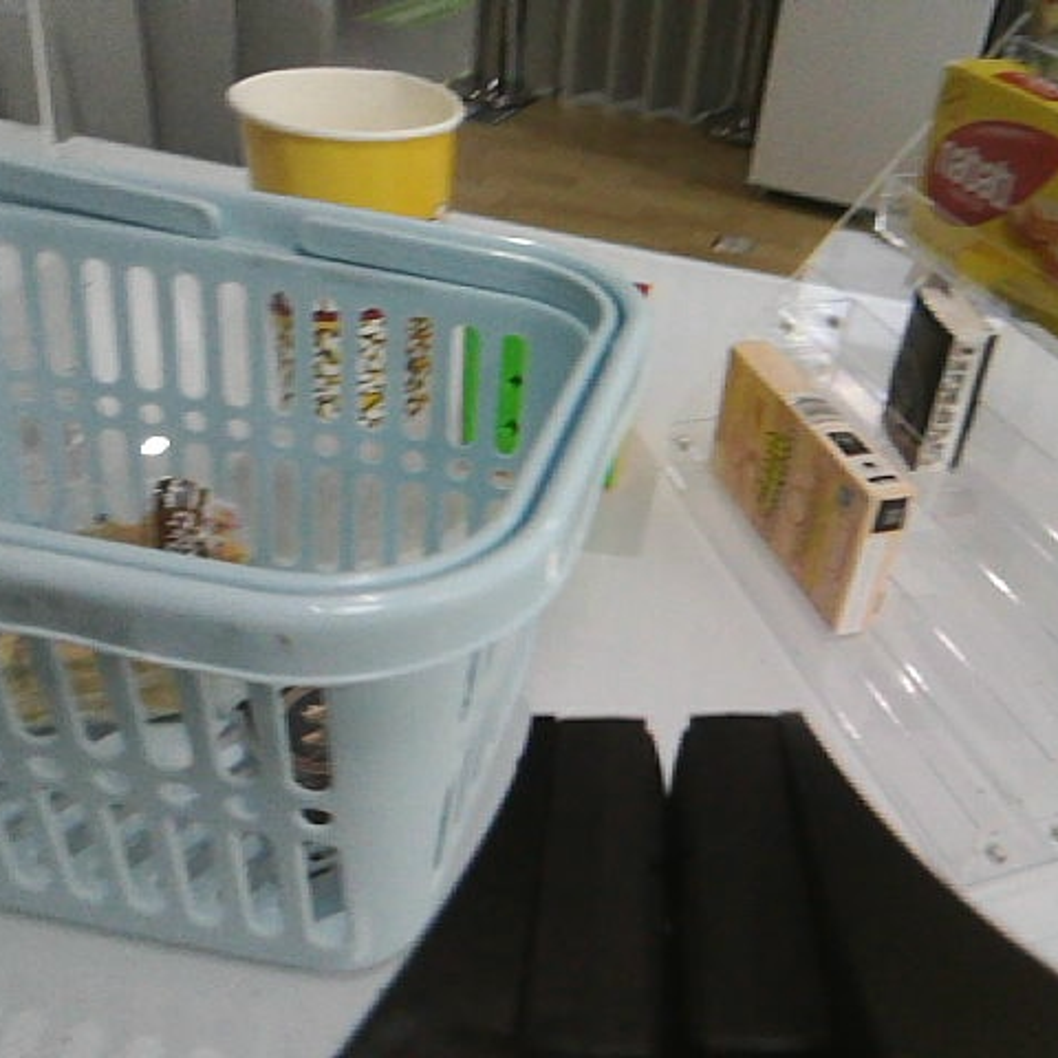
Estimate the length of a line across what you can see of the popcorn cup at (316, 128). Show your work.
True size ≈ 10.4 cm
Opposite edges: (239, 116), (454, 152)
Size in the image = √((454 - 239)² + (152 - 116)²) = 218 px
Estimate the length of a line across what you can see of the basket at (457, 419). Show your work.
True size ≈ 26.1 cm
Opposite edges: (184, 941), (304, 203)
Size in the image = √((304 - 184)² + (941 - 203)²) = 748 px
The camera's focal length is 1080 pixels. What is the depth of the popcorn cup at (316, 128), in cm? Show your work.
Distance = focal length × true size / size in the image = 1080 × 10.4 / 218 = 51.5 cm
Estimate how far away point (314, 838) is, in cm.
30.3
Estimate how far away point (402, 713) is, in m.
0.270
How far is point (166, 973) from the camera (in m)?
0.353
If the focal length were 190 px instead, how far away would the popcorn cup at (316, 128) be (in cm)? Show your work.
Distance = focal length × true size / size in the image = 190 × 10.4 / 218 = 9.1 cm
